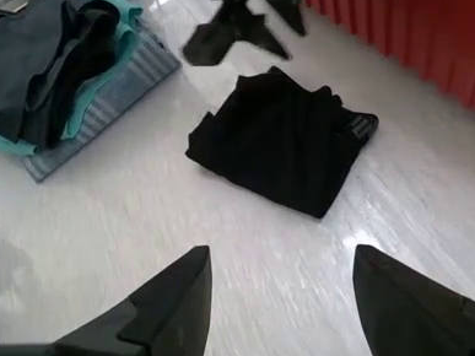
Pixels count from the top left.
From the fingertips, the distance to the black folded garment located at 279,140 comes to 40.1cm.
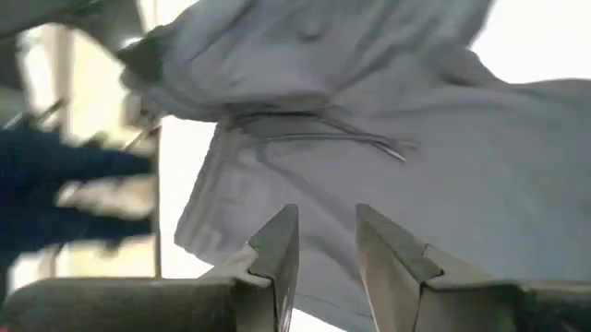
From the fingertips, the distance to the drawstring located at 323,136 comes to 24.4cm.
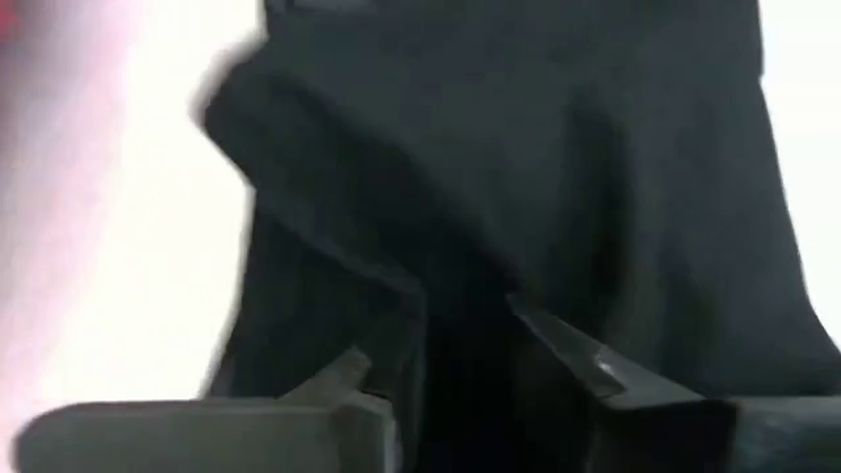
From the fingertips, the distance to the black garment located at 527,171 comes to 4.6cm.
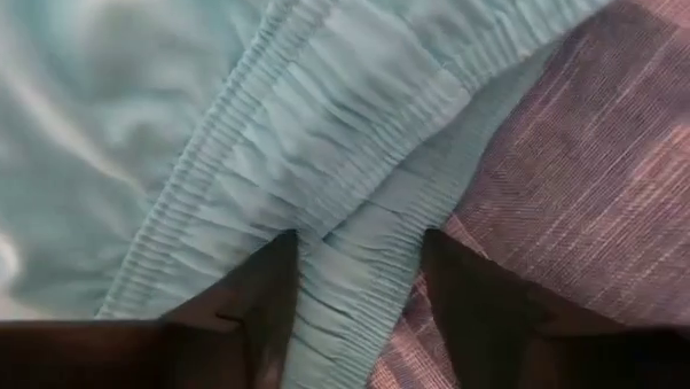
From the fingertips, the distance to the turquoise waistband located at 357,319 comes to 2.0cm.
